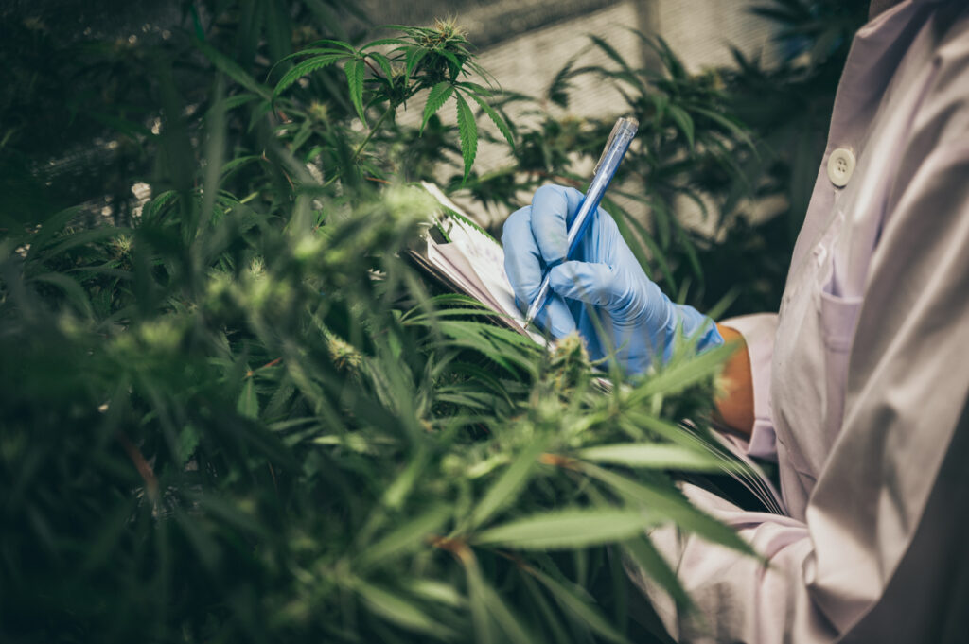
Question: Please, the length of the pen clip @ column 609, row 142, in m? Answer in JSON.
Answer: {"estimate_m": 0.036}

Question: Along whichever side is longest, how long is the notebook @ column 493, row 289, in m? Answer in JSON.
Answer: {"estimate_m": 0.247}

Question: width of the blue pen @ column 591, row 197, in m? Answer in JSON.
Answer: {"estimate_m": 0.009}

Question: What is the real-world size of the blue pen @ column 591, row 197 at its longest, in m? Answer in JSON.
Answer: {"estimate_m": 0.128}

